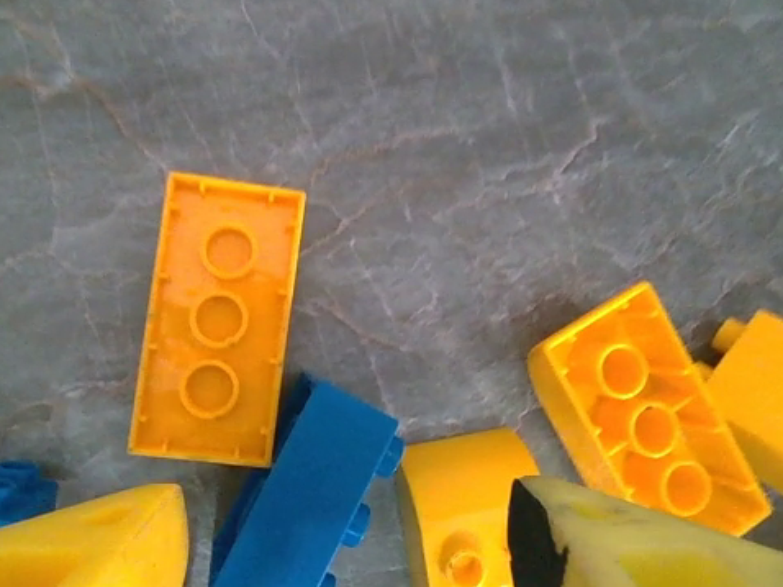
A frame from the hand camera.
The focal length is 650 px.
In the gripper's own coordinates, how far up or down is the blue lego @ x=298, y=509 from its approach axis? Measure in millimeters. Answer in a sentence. For the arm to point straight at the blue lego @ x=298, y=509, its up/down shift in the gripper frame is 26 millimetres down.
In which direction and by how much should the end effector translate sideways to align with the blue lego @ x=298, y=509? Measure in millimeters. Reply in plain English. 9 millimetres to the left to line up with the blue lego @ x=298, y=509.
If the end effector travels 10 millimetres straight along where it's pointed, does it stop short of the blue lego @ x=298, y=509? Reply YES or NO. YES.
